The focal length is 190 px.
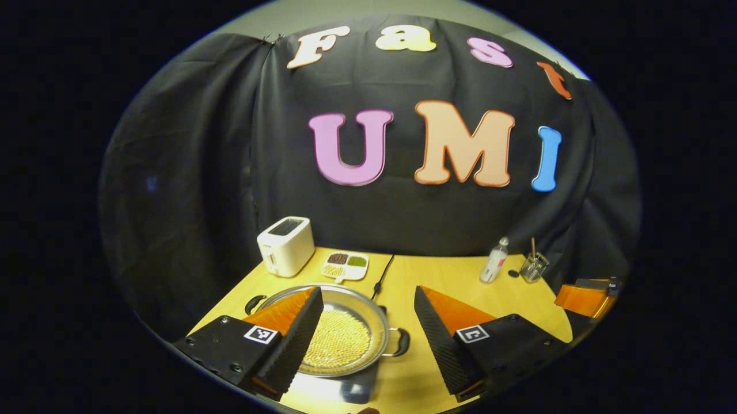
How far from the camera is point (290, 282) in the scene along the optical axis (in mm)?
511

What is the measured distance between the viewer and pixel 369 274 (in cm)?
57.4

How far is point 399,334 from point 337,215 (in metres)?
0.49

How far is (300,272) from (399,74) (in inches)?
32.47

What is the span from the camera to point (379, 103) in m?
0.49

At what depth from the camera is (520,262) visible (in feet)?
1.80

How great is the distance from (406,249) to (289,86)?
87.2 cm

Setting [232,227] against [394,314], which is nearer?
[394,314]

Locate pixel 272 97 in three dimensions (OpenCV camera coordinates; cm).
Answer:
(-39.4, -53.7, 53.6)

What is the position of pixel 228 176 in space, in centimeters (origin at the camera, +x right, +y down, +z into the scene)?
(-59.1, -17.5, 60.1)

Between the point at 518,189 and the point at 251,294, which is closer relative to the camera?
the point at 251,294

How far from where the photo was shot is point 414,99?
0.46 m

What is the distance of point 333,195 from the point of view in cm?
64.0

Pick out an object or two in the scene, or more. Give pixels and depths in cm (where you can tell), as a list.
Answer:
- steel pot [376, 322]
- white toaster [286, 246]: 48.4 cm
- black induction cooktop [350, 389]
- small bottle [494, 261]: 45.1 cm
- glass holder [532, 265]

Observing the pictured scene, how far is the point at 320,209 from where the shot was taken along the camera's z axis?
67.0 centimetres

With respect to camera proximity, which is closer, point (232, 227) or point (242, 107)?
point (242, 107)

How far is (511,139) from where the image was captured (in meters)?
0.43

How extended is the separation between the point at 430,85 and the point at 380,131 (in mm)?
257
